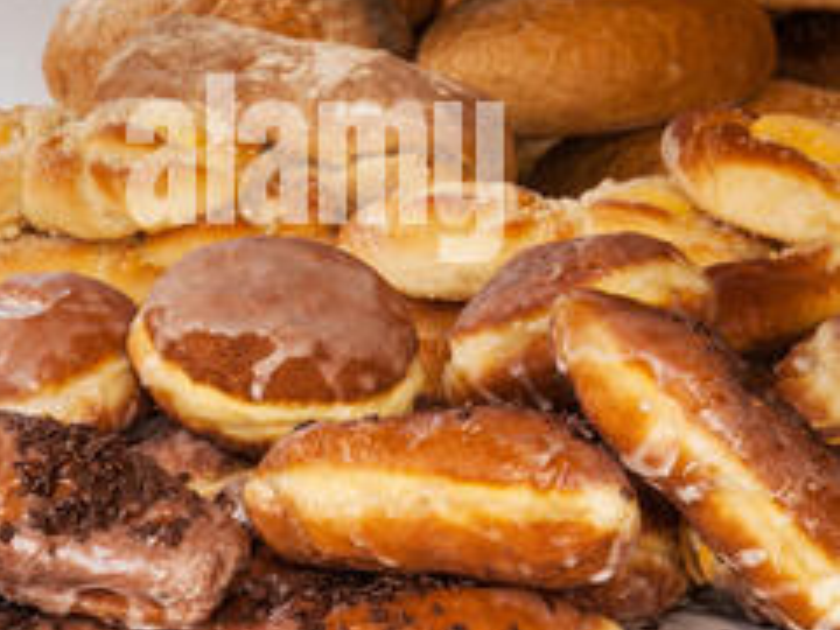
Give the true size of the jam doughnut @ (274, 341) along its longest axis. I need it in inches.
4.1 in
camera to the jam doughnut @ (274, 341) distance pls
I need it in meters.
1.021 m
